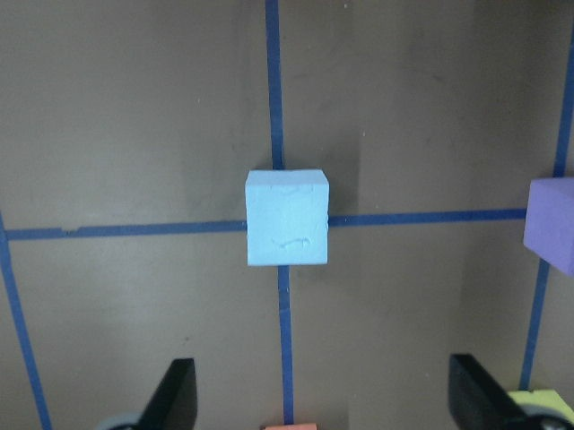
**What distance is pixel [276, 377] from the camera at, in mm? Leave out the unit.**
410

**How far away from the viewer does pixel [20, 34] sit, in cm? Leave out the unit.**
31.5

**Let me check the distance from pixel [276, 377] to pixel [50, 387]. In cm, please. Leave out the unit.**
22.2

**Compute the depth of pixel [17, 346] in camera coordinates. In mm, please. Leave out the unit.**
394

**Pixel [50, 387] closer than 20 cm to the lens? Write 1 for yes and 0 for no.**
0

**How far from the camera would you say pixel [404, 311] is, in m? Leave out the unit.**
0.391

